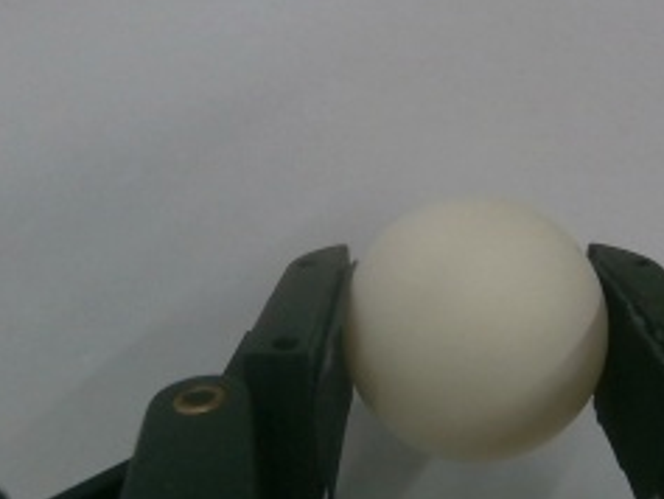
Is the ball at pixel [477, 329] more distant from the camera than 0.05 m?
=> Yes
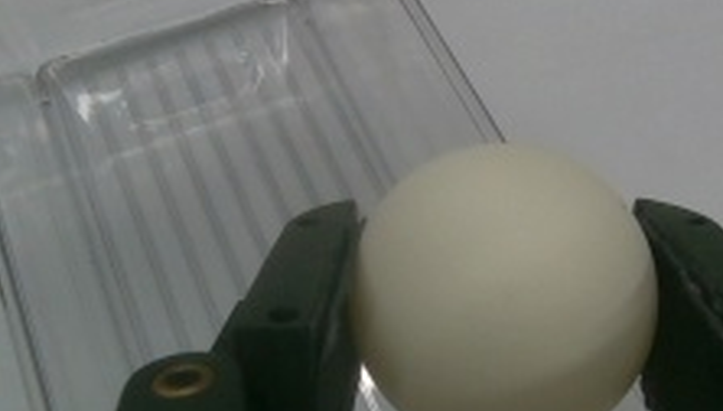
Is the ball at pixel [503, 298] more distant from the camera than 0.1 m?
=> No
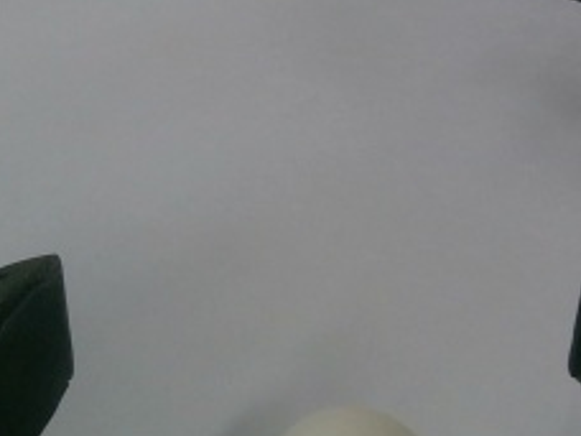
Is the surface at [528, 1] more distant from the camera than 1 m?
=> No
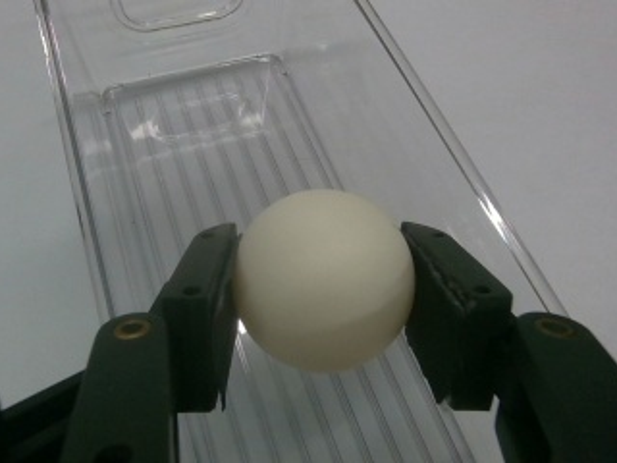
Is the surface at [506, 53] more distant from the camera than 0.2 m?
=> Yes
